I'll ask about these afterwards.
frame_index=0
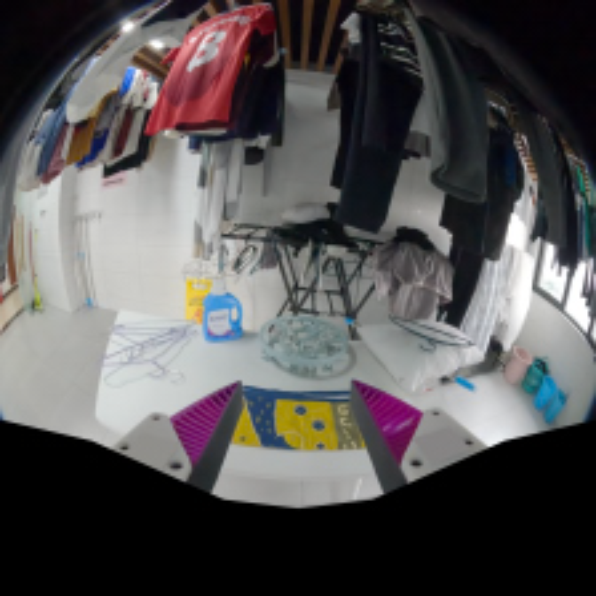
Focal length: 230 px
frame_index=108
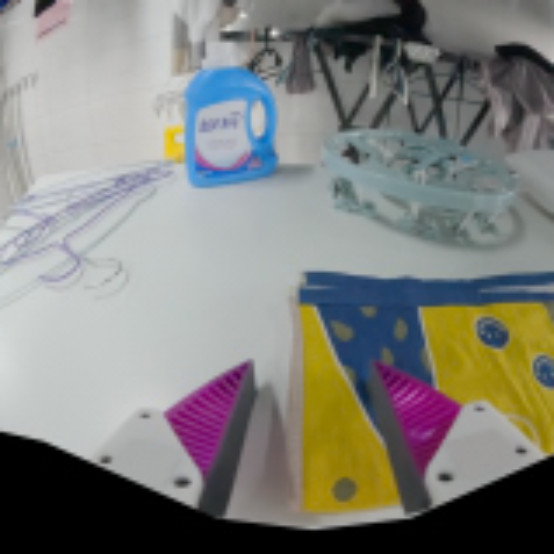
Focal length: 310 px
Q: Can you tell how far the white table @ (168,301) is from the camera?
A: Approximately 272 mm
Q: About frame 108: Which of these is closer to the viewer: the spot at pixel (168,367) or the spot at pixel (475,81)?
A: The spot at pixel (168,367)
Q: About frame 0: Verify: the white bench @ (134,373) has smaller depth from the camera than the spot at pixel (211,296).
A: Yep
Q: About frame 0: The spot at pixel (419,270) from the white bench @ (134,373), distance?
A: Approximately 1478 mm
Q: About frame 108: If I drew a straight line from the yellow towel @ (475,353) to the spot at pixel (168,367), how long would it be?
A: Approximately 238 mm
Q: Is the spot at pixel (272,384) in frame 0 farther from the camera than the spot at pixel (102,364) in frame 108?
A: Yep
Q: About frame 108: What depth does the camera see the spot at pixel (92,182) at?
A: Approximately 514 mm
